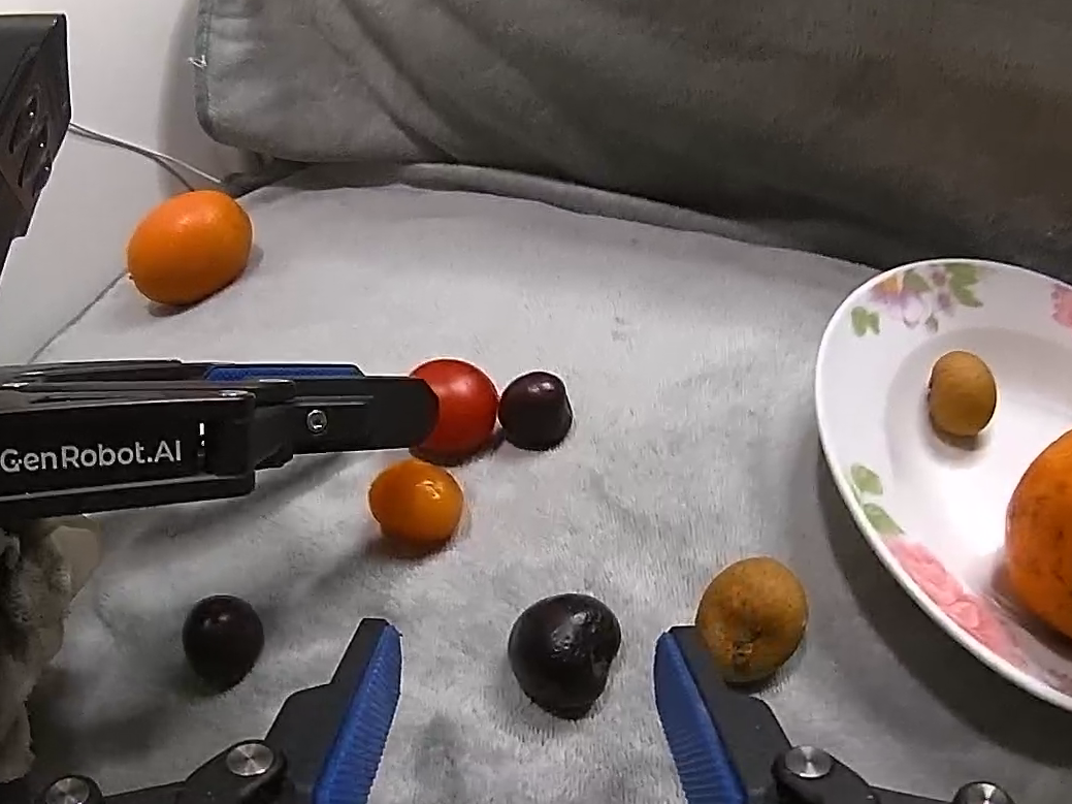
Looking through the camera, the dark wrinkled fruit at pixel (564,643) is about 14.0 centimetres away.
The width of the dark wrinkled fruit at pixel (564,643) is 2.4 centimetres.
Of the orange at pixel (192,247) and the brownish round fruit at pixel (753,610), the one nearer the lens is the brownish round fruit.
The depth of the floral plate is 16.0 centimetres.
